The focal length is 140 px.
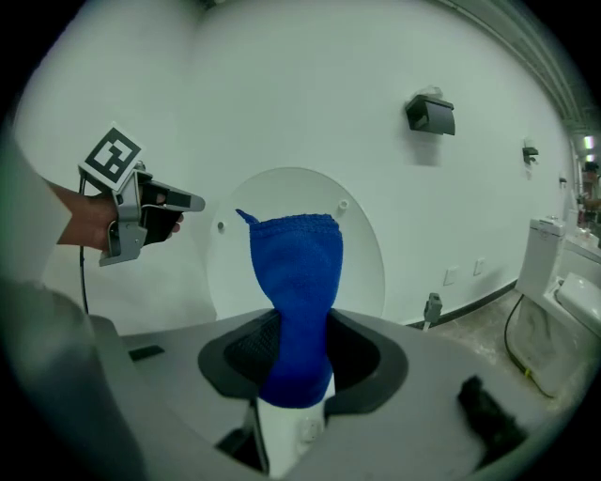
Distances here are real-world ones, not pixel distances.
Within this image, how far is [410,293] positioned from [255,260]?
747 mm

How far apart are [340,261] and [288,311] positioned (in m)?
0.05

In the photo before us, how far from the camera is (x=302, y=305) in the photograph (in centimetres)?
9.4

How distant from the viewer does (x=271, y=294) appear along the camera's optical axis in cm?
10.0

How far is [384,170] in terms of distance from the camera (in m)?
0.44

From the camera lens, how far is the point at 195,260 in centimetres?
62.4

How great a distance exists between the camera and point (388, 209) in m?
0.48

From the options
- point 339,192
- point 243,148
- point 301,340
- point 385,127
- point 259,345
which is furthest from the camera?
point 243,148

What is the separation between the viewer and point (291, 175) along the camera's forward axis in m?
0.26

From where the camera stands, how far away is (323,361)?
9.1cm

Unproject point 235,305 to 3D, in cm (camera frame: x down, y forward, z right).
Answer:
(16.0, 30.7, -16.5)

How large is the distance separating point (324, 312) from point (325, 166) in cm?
49.5

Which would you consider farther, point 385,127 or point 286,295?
point 385,127

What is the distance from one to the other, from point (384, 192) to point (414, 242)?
0.25 metres

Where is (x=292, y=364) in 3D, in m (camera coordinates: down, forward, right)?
(0.099, 0.090, -0.008)

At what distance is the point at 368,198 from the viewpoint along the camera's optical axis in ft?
1.57

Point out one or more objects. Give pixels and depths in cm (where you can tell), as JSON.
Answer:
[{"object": "lid", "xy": [362, 272]}, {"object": "black dispenser", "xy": [430, 116]}, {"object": "cloth", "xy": [296, 291], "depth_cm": 9.7}]

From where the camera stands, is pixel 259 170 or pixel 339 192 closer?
pixel 339 192
